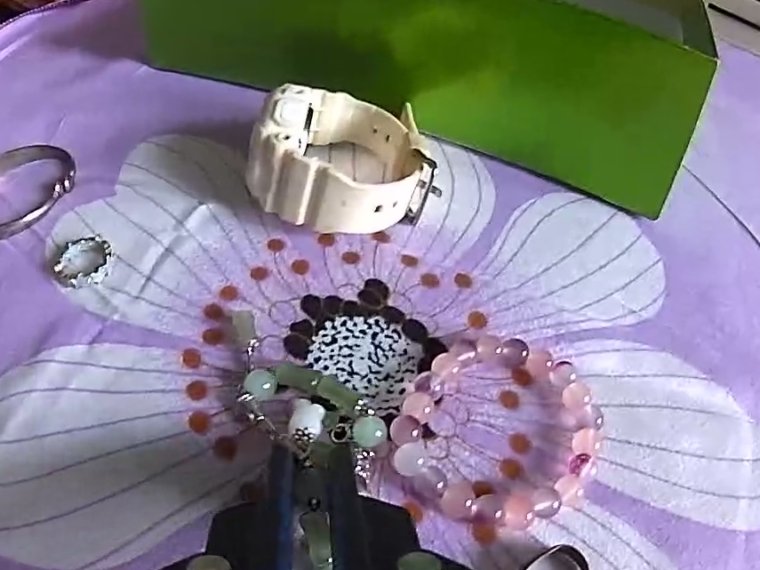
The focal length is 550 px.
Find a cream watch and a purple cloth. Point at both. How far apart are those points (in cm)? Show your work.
Cream watch: at (300, 187), depth ≈ 16.6 cm
Purple cloth: at (3, 424), depth ≈ 14.1 cm
Difference in the image plane ≈ 11.3 cm
Depth difference = 16.6 − 14.1 = 2.5 cm
Straight-line distance = √(difference in the image plane² + depth difference²) = √(11.3² + 2.5²) = 11.6 cm
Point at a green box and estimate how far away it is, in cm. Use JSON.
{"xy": [561, 54], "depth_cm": 16.3}
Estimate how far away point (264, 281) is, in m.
0.17
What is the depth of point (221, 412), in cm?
14.3
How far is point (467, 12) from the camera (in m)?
0.17
